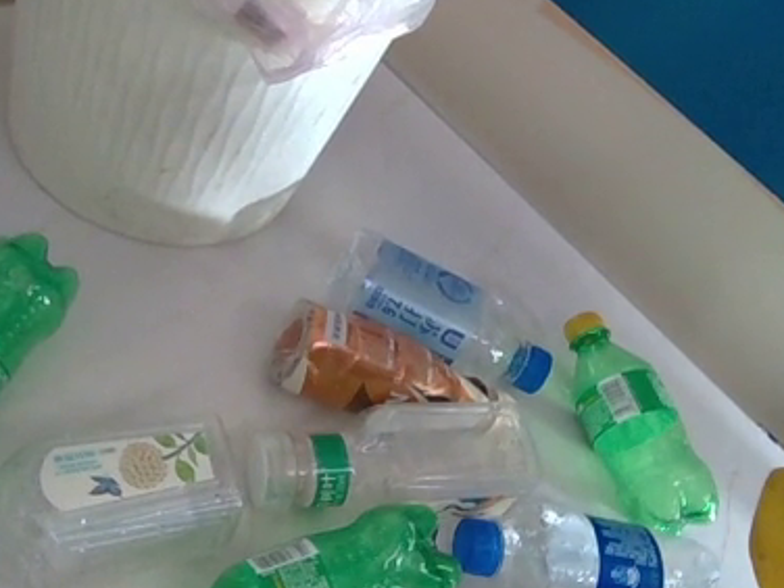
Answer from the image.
In this image, the depth of the bin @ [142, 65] is roughly 44 cm.
To line the gripper up with the bin, it needs to move 10 cm to the left.
